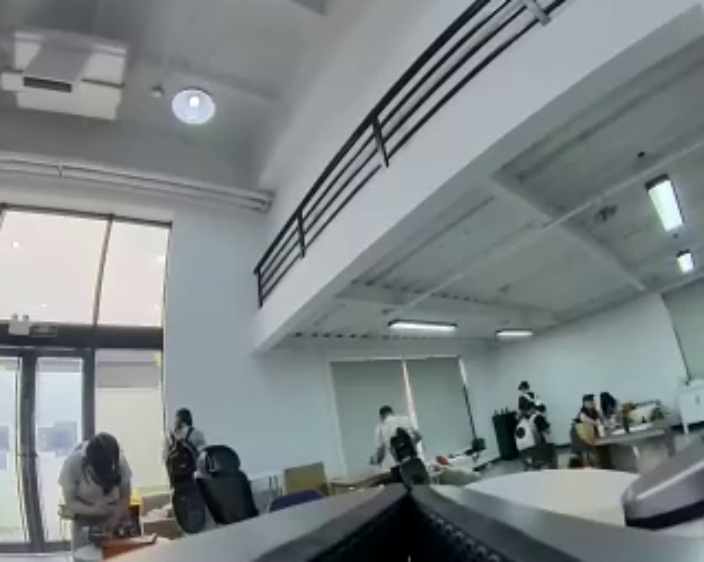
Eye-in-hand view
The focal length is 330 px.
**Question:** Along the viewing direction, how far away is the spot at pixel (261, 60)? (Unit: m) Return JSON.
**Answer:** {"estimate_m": 4.1}

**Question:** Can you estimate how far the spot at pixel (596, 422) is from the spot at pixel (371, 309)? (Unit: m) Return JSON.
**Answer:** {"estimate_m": 3.4}

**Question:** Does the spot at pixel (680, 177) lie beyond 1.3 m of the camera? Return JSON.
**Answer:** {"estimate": true}

